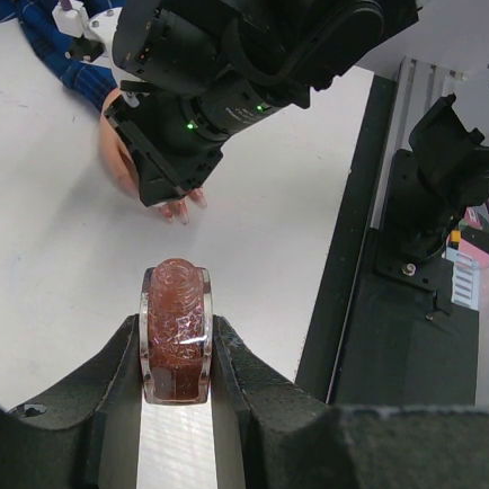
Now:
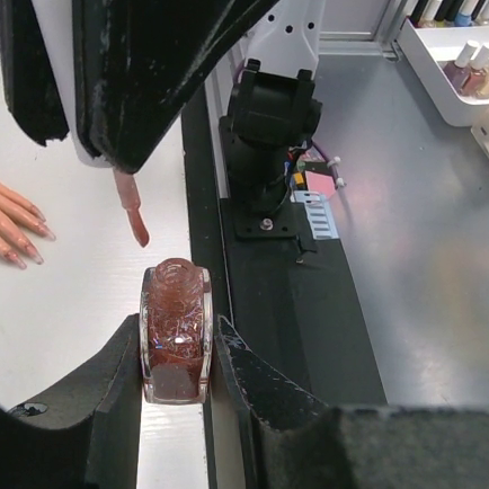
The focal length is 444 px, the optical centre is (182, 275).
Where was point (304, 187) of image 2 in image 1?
[458, 247]
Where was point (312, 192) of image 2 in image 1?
[466, 255]
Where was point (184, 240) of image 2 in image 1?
[321, 254]
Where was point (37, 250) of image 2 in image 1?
[187, 211]
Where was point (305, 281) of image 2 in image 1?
[428, 338]
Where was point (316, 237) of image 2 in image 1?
[454, 300]
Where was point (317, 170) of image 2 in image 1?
[475, 239]
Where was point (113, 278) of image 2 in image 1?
[244, 263]
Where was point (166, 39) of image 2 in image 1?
moved
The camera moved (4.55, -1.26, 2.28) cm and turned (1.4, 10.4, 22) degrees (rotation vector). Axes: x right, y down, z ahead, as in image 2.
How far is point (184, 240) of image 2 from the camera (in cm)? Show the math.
In image 1: (321, 254)
Lens distortion: small
Corrected for the turn = (321, 254) rotated by (-1.4, -10.4, -22) degrees = (223, 232)
Parallax in x = 223 - 184 = 39 px
Pixels from centre = 223 - 182 = 41 px
Depth = (focal length * move right - pixels from centre * move ahead) / parallax = (444 * 4.55 - 41 * 2.28) / 39 = (2020.2 - 93.48) / 39 = 1926.72 / 39 = 49.4 cm
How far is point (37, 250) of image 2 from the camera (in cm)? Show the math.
In image 1: (187, 211)
Lens distortion: small
Corrected for the turn = (187, 211) rotated by (-1.4, -10.4, -22) degrees = (85, 239)
Parallax in x = 85 - 37 = 48 px
Pixels from centre = 85 - 182 = -97 px
Depth = (focal length * move right - pixels from centre * move ahead) / parallax = (444 * 4.55 - (-97) * 2.28) / 48 = (2020.2 - (-221.16)) / 48 = 2241.36 / 48 = 46.7 cm
